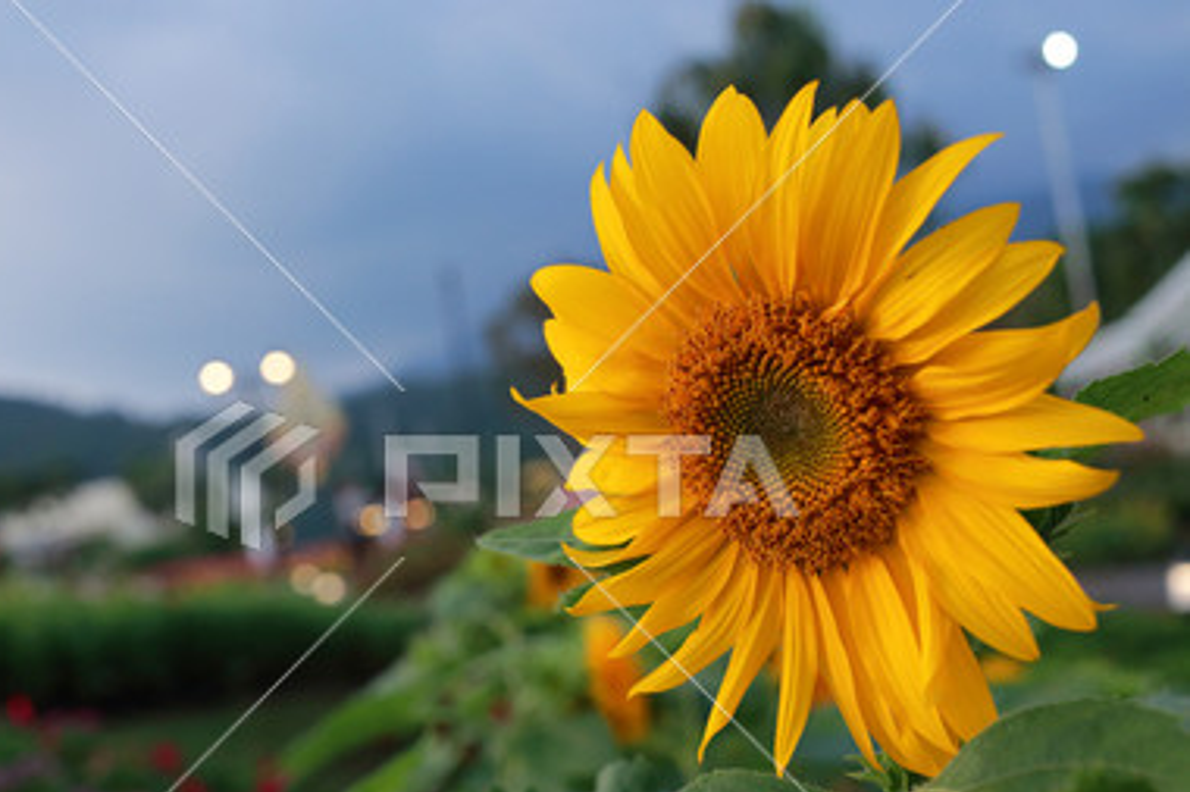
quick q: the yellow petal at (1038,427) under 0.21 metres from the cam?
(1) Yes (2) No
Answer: 2
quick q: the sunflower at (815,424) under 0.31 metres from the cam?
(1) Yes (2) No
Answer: 2
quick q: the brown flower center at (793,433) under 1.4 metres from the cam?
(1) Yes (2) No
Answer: 1
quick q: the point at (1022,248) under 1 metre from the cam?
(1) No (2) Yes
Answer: 2
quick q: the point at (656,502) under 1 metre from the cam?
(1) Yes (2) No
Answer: 1
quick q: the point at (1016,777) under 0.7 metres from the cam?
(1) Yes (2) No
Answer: 1
